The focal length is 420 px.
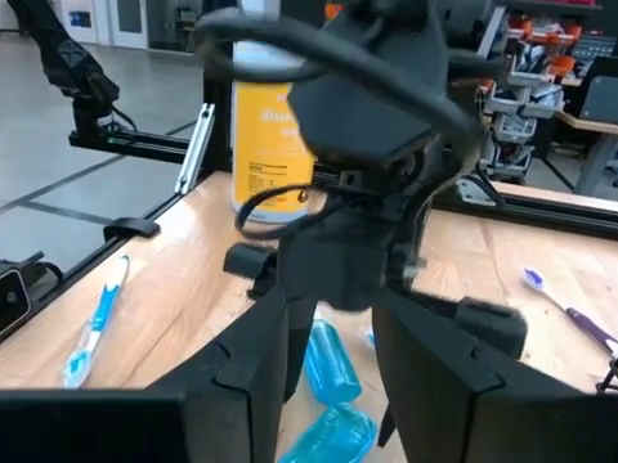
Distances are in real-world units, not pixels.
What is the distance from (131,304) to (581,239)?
0.596 meters

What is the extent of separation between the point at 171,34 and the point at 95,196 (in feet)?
11.729

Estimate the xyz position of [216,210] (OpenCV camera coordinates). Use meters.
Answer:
(-0.126, -0.029, 0.562)

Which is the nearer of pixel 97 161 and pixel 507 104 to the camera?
pixel 507 104

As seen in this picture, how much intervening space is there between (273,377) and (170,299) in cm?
33.1

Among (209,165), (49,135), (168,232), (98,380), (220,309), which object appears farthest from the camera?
(49,135)

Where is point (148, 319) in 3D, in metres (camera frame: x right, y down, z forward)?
(-0.140, 0.077, 0.354)

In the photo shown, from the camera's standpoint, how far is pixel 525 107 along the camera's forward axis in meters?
1.973

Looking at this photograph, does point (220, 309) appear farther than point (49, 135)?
No

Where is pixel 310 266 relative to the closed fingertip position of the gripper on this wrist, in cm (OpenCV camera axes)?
(-0.5, -0.3, 7.6)

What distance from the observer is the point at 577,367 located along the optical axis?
36.6cm

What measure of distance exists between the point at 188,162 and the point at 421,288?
1.250 ft

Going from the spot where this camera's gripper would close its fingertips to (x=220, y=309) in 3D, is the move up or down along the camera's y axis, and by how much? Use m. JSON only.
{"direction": "down", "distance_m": 0.053}

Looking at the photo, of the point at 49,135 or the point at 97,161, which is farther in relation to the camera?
the point at 49,135

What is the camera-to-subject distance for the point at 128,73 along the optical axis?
4.506 meters

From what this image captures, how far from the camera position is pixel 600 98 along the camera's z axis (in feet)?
6.226

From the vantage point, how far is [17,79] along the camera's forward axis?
4.496 metres

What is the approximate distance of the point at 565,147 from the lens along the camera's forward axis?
3.761 m

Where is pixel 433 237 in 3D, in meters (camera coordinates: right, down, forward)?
(0.164, 0.008, 0.561)

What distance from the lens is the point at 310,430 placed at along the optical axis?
0.265 meters

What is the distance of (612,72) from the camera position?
1.846 meters

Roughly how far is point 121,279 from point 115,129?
446mm

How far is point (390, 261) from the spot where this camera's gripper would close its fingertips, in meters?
0.097

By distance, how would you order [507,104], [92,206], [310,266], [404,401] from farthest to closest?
[92,206], [507,104], [310,266], [404,401]

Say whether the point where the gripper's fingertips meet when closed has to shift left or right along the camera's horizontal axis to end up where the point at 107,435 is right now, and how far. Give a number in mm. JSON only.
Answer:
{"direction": "left", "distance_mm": 23}

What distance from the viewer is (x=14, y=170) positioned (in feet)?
8.468

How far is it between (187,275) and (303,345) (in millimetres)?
186
